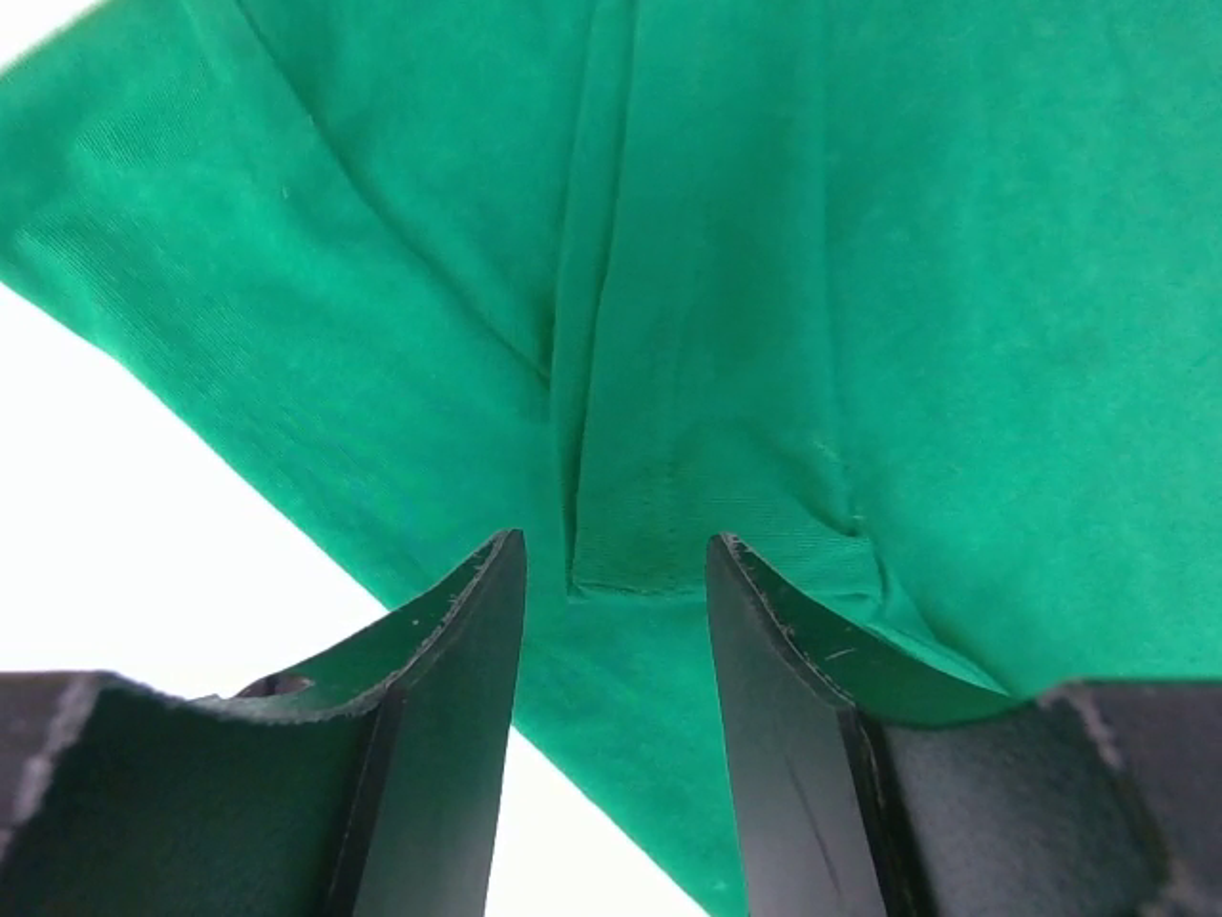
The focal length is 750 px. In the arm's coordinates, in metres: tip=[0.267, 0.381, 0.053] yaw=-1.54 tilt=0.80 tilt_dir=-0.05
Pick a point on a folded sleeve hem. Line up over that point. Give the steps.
Folded sleeve hem: pixel (623, 516)
Going straight down, the gripper lands at: (605, 522)
Gap right in the picture ~ 0.004 m
Gap up in the picture ~ 0.001 m
Picture right, in the arm's axes = (cos(yaw), sin(yaw)) = (cos(-1.54), sin(-1.54)) = (0.031, -1.000)
Picture up, in the arm's axes = (-sin(yaw), cos(yaw)) = (1.000, 0.031)
Move = gap right * picture right + gap up * picture up = 0.004 * (0.031, -1.000) + 0.001 * (1.000, 0.031) = (0.001, -0.004) m
Goal = tip + move = (0.267, 0.381) + (0.001, -0.004) = (0.268, 0.377) m
Distance to move = sqrt(0.001**2 + (-0.004)**2) = 0.004 m
Lined up before moving (within 0.02 m)? 0.004 < 0.02, so yes
